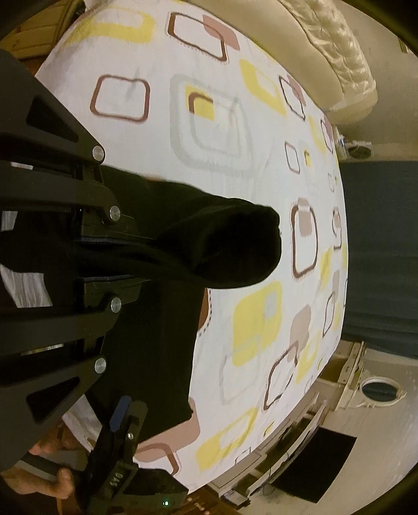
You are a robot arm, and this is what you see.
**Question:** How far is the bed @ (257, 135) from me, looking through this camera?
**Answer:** about 0.422 m

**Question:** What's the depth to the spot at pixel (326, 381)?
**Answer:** about 1.619 m

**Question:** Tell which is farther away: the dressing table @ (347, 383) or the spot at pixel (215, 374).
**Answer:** the dressing table @ (347, 383)

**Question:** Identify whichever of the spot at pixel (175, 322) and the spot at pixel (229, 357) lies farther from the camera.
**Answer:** the spot at pixel (229, 357)

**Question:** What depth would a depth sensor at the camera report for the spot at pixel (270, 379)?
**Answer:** about 0.505 m

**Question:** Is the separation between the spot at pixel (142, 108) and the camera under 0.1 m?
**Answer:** no

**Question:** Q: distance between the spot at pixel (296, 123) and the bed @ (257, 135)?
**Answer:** about 0.399 m

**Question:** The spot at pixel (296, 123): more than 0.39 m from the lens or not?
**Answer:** yes

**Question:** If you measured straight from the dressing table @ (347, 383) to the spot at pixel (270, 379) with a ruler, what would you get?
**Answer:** about 1.960 m

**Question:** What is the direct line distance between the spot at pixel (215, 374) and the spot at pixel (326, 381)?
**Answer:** about 2.211 m

